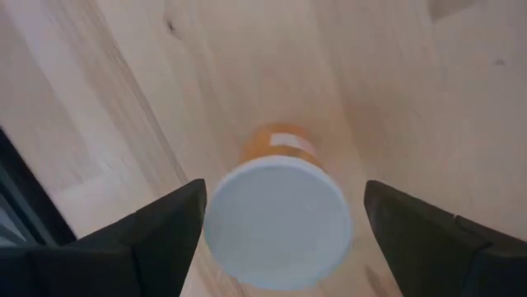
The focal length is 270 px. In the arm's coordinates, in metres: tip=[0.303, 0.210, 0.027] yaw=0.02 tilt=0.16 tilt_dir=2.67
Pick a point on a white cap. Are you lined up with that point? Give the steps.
White cap: at (264, 190)
Going straight down, the gripper lands at: (288, 193)
Gap right in the picture ≈ -0.004 m
Gap up in the picture ≈ 0.019 m
Picture right, in the arm's axes = (cos(yaw), sin(yaw)) = (cos(0.02), sin(0.02)) = (1.000, 0.020)
Picture up, in the arm's axes = (-sin(yaw), cos(yaw)) = (-0.020, 1.000)
Move = gap right × picture right + gap up × picture up = -0.004 × (1.000, 0.020) + 0.019 × (-0.020, 1.000) = (-0.004, 0.019) m
Target = tip + move = (0.303, 0.210) + (-0.004, 0.019) = (0.299, 0.229) m
Distance to move = √((-0.004)² + 0.019²) = 0.019 m
Lined up (within 0.02 m)? 0.019 < 0.02, so yes
